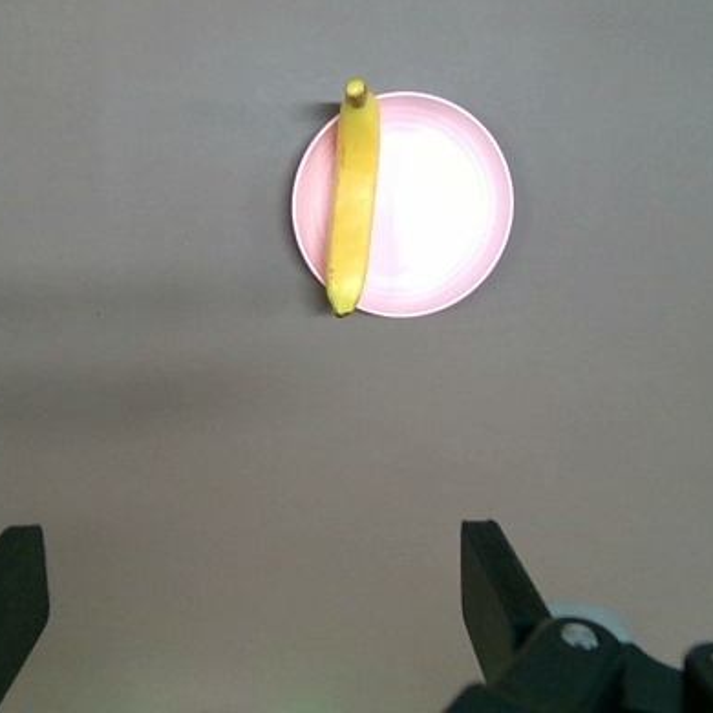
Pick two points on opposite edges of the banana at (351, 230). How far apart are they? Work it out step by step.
Physical size: about 19.0 cm
Opposite edges: (345, 315), (362, 80)
Size in pixels = sqrt((362 - 345)^2 + (315 - 80)^2) = 236 px
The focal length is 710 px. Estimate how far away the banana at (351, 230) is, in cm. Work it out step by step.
Distance from the camera = focal length * physical size / size in pixels = 710 * 19.0 / 236 = 57.2 cm
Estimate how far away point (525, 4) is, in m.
0.629
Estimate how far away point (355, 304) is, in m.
0.594
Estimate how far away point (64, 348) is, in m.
0.640
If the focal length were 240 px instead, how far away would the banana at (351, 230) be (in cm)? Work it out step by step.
Distance from the camera = focal length * physical size / size in pixels = 240 * 19.0 / 236 = 19.3 cm
